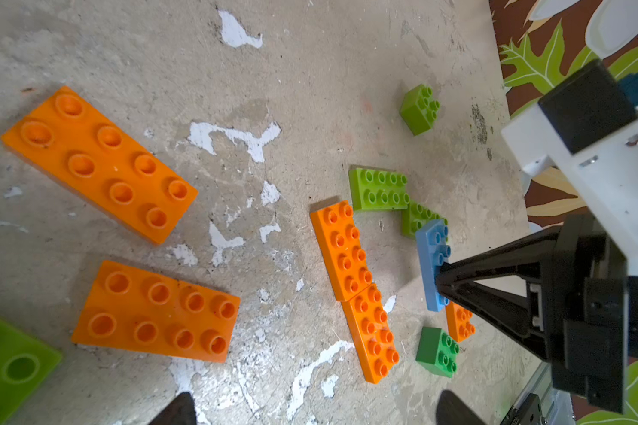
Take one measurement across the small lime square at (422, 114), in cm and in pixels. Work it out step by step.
Actual size ≈ 4.2 cm
Opposite edges: (409, 91), (431, 129)
Apparent size = √((431 − 409)² + (129 − 91)²) = 44 px
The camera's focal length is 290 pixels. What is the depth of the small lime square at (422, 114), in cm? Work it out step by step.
Depth = focal length × actual size ÷ apparent size = 290 × 4.2 ÷ 44 = 27.7 cm
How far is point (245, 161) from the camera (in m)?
0.18
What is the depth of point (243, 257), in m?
0.17
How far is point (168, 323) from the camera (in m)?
0.13
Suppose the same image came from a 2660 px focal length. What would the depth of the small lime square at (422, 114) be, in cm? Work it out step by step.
Depth = focal length × actual size ÷ apparent size = 2660 × 4.2 ÷ 44 = 253.9 cm
